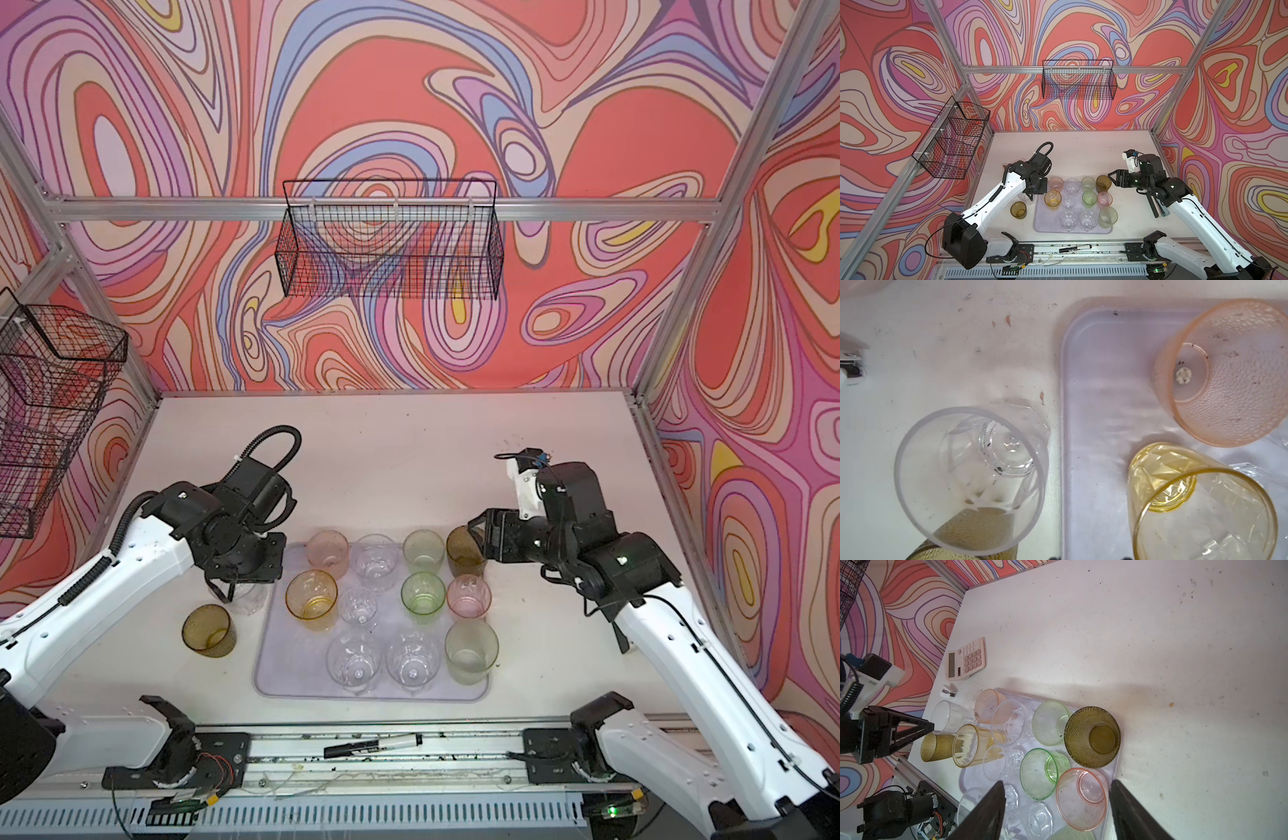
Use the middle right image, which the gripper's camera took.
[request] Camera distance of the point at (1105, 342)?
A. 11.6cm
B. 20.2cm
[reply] B
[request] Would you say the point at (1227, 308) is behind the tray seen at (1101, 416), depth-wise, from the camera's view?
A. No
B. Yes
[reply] A
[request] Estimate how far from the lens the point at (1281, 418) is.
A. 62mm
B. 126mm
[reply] B
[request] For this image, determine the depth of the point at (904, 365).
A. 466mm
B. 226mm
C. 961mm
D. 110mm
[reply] B
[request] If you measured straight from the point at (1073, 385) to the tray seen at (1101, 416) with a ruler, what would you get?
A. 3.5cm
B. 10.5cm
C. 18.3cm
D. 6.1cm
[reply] A
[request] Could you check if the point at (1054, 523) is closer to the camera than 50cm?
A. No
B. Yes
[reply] B
